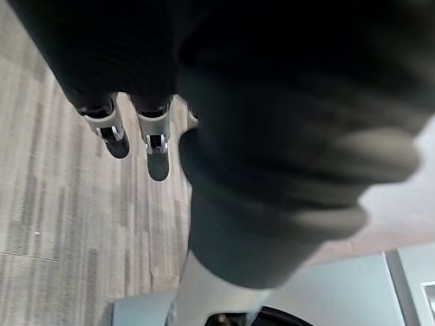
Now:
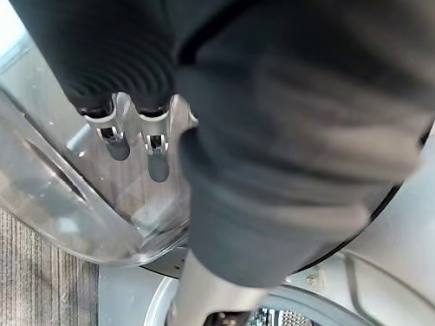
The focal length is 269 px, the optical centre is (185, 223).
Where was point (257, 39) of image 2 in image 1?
on the gripper
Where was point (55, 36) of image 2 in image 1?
on the gripper
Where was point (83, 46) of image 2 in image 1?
on the gripper
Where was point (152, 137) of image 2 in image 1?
on the gripper
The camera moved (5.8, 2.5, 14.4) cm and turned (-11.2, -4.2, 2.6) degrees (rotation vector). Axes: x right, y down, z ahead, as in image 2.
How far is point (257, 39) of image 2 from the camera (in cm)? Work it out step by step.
Match in image 1: it moves with the camera, so can't triangulate
Depth ≈ 4.8 cm
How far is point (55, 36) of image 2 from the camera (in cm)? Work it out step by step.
Match in image 1: it moves with the camera, so can't triangulate
Depth ≈ 6.7 cm
